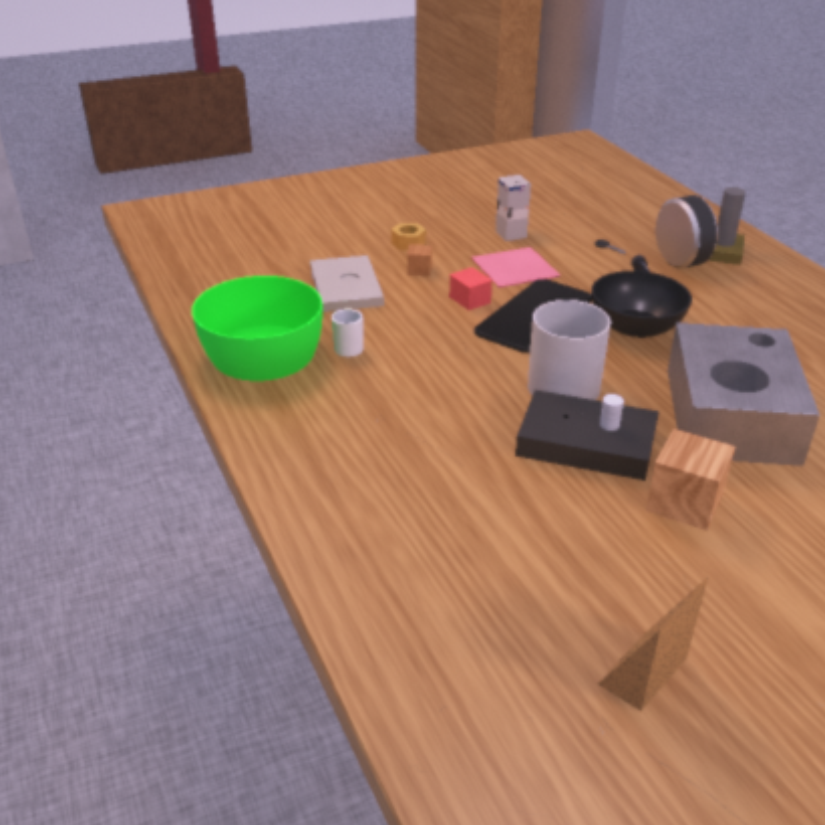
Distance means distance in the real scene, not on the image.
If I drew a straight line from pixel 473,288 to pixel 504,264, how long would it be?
about 12 cm

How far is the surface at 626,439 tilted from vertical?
about 89°

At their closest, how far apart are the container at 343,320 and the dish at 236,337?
about 1 cm

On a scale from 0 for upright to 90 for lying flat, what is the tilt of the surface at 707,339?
about 90°

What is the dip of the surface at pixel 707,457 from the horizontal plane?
about 0°

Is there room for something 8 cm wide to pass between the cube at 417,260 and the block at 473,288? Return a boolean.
false

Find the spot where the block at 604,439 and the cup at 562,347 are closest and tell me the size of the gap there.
about 1 cm

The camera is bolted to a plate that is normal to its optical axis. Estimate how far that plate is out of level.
about 55°

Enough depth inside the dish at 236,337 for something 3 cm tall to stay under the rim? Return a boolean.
true

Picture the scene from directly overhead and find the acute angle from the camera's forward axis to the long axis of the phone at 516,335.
about 35°

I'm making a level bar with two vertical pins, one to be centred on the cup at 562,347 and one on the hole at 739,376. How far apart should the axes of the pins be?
about 17 cm

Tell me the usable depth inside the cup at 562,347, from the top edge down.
about 8 cm

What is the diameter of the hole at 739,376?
about 5 cm

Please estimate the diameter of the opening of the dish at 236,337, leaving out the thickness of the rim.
about 13 cm

